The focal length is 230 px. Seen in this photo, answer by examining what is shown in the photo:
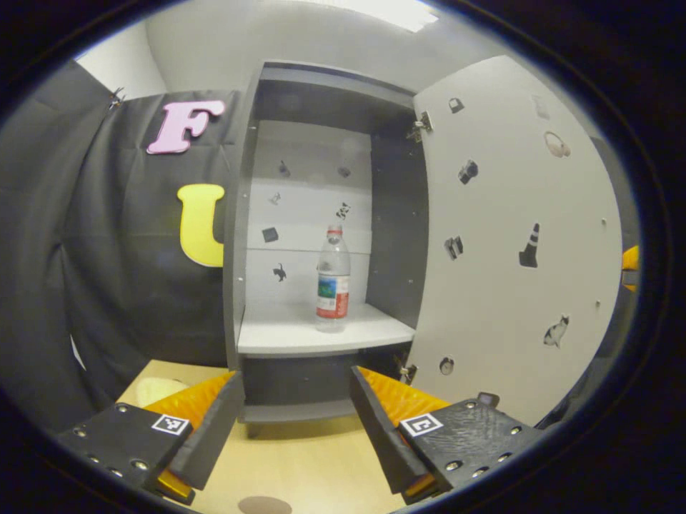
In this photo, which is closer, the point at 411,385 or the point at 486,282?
the point at 486,282

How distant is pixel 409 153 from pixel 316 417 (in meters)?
0.71

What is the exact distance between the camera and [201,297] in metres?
0.63

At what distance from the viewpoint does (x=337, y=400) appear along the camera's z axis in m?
0.44

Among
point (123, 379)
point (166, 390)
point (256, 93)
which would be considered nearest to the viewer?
point (256, 93)

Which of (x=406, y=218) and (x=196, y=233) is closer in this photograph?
(x=406, y=218)

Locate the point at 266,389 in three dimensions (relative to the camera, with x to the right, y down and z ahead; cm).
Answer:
(-16.8, 37.2, 44.8)

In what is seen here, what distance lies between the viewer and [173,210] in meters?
0.59

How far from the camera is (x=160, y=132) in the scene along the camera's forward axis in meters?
0.56

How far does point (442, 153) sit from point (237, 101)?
0.91 m

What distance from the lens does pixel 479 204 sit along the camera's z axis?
1.029 ft

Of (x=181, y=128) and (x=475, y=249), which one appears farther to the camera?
(x=181, y=128)

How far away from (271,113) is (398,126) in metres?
0.35

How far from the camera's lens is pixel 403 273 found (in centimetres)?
53.3

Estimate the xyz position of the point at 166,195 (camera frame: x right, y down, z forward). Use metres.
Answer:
(-0.588, -0.250, 0.577)

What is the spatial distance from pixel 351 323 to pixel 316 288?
7.58 inches

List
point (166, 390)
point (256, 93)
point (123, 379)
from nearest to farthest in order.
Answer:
point (256, 93)
point (166, 390)
point (123, 379)

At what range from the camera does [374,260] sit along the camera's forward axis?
67.2cm

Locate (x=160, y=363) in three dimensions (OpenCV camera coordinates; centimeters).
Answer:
(-66.6, 47.1, 56.7)

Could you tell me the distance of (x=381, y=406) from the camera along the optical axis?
0.10 meters

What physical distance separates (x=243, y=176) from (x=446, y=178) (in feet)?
1.19

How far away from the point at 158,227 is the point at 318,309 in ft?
2.00

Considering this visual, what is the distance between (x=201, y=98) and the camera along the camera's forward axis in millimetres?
630
